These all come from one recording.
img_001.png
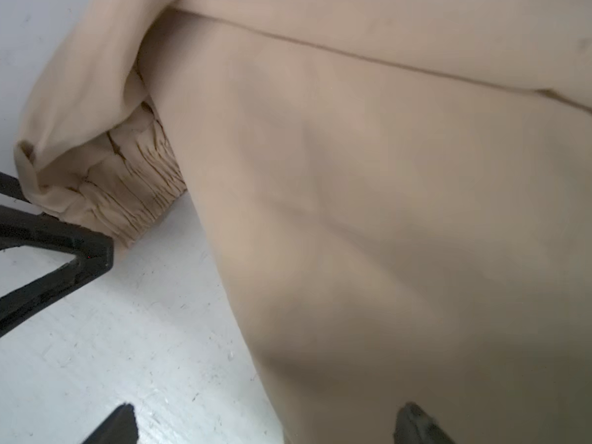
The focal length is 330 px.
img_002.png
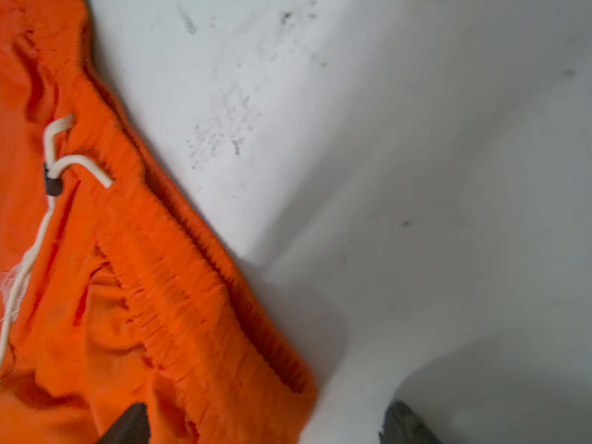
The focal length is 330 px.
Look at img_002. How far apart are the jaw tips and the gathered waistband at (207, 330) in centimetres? Roughly 4.3 cm
